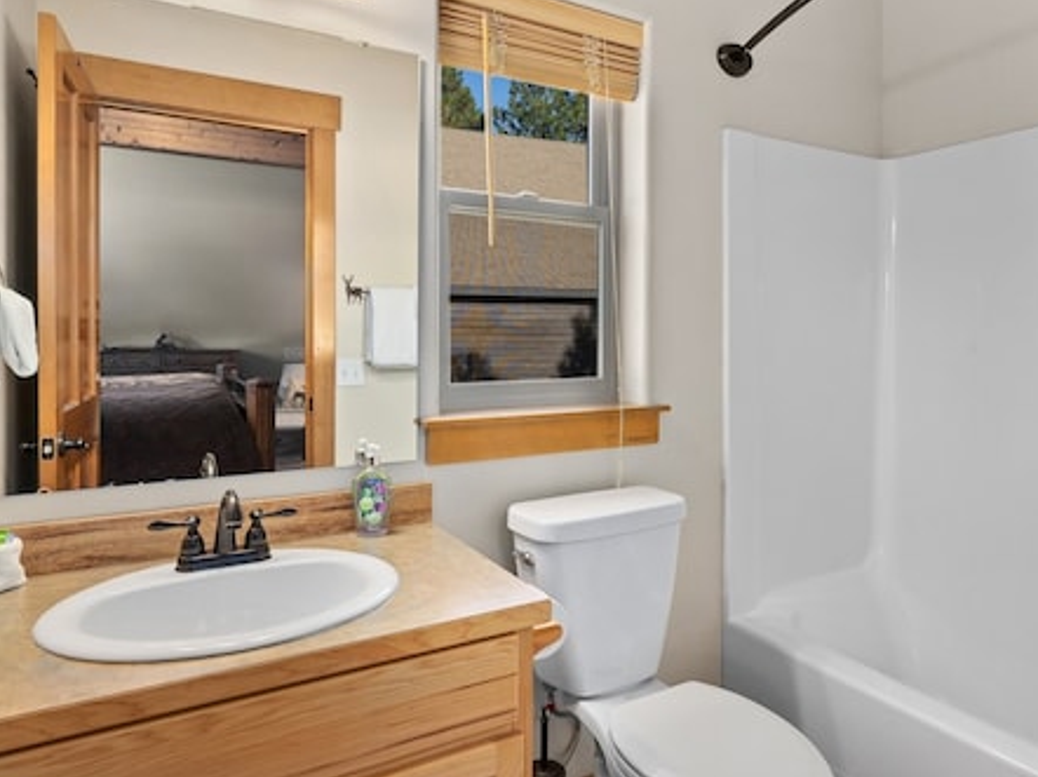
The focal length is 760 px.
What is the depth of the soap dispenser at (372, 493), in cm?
156.5
